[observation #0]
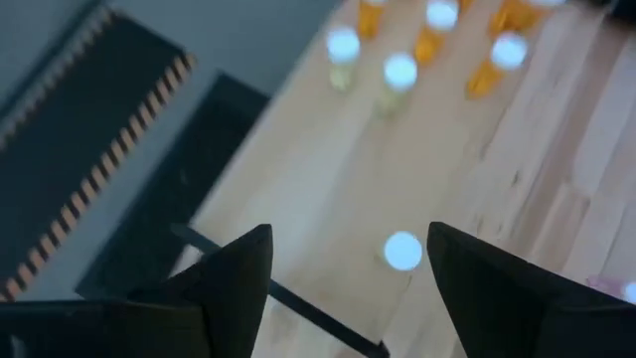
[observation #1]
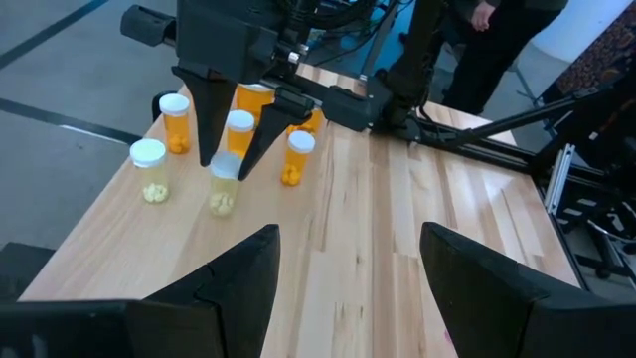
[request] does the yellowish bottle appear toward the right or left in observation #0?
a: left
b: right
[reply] b
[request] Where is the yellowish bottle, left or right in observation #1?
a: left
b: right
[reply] a
